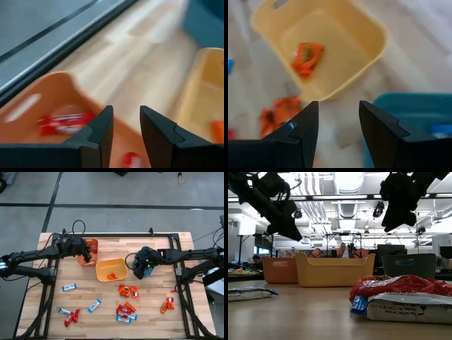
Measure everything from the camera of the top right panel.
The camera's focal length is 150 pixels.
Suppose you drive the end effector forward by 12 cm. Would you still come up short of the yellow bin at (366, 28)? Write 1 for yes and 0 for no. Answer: 1
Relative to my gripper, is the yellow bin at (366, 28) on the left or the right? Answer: right
